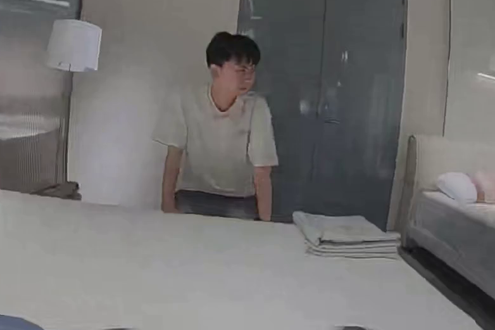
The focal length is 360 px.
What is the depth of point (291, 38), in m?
2.742
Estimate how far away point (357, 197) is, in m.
2.926
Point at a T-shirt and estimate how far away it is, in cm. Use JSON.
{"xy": [225, 144], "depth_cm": 147.8}
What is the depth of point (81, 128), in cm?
275.0
